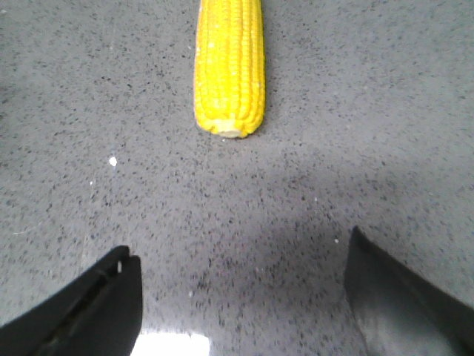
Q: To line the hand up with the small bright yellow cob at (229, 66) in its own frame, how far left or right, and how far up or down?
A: 0.007 m left, 0.049 m up.
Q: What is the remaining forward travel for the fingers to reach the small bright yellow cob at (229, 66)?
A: Roughly 0.162 m.
